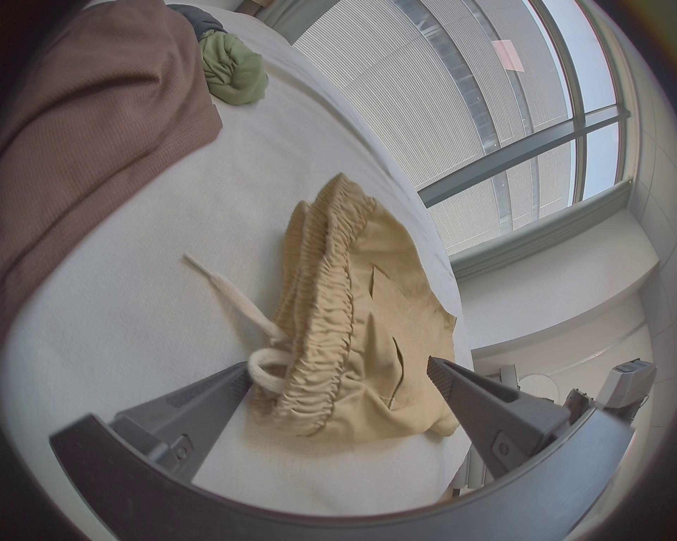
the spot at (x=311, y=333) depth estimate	8 centimetres.
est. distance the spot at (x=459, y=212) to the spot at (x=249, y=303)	169 centimetres.
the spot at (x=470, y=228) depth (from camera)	142 centimetres.
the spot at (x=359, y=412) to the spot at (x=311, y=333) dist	6 centimetres.
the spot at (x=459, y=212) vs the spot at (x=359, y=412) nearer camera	The spot at (x=359, y=412).
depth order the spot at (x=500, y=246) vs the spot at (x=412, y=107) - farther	The spot at (x=500, y=246).
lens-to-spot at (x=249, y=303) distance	10 centimetres.
